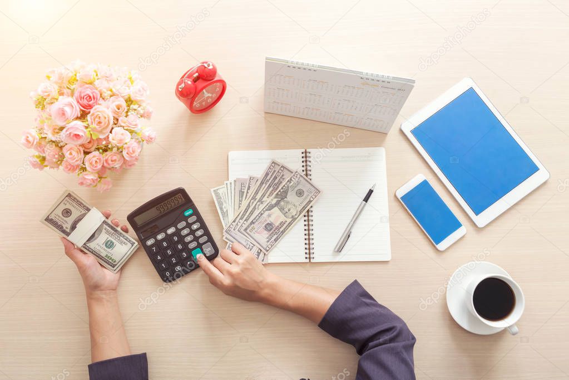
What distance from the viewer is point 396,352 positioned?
0.86m

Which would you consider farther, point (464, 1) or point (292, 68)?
point (464, 1)

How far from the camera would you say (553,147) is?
1.02 meters

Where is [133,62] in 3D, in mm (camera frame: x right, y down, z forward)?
(-402, -338, 1021)

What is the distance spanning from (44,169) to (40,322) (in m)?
0.39

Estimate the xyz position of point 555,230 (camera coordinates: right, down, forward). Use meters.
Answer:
(0.71, 0.11, 1.00)

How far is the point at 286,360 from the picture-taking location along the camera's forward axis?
94cm

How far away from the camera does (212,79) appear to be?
93 cm

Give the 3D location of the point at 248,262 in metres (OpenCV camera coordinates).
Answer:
(-0.09, 0.18, 0.94)

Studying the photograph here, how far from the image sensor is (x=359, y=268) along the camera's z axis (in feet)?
3.22

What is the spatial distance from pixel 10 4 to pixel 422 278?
130 centimetres

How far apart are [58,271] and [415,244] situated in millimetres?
911

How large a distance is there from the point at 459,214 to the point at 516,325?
1.02 feet

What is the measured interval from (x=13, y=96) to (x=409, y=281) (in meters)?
1.13

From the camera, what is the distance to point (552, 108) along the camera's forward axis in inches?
40.8

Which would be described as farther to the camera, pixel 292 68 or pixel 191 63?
pixel 191 63

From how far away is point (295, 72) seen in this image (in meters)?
0.87

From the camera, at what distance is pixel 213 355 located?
0.94 m

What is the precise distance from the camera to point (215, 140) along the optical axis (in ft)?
3.32

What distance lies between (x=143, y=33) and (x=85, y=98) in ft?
1.21
